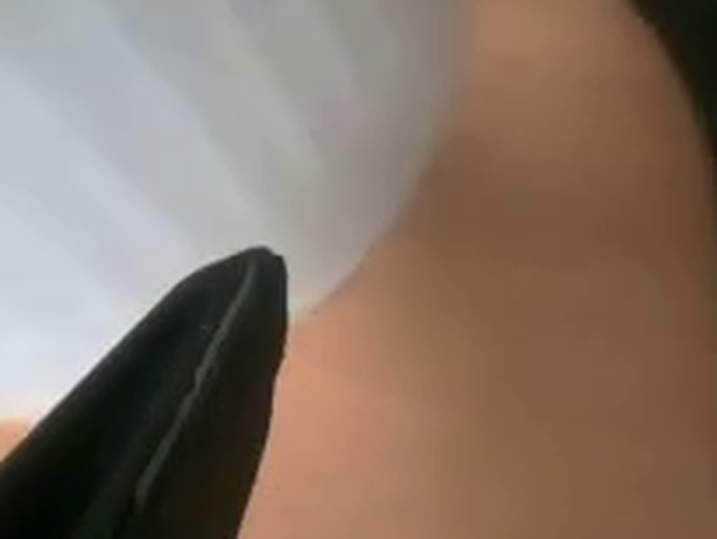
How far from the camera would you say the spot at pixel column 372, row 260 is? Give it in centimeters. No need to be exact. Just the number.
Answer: 24
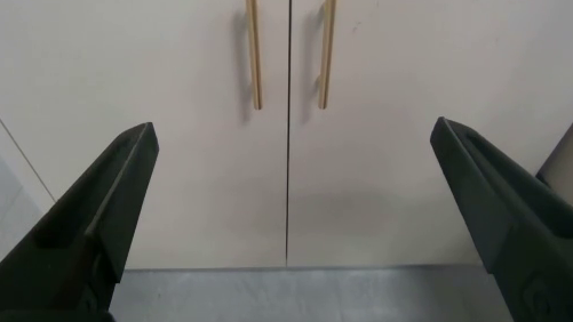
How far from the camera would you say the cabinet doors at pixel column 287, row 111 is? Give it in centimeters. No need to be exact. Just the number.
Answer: 48
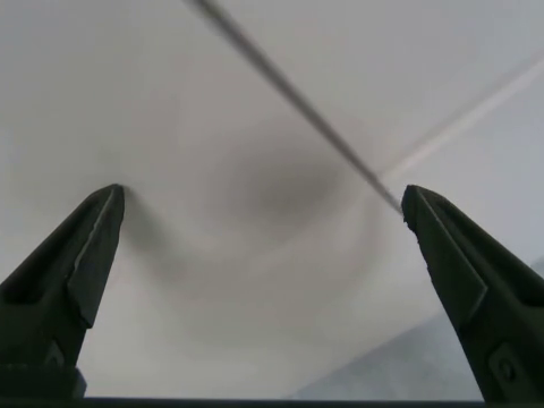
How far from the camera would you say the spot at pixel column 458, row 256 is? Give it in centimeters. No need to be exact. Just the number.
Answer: 11
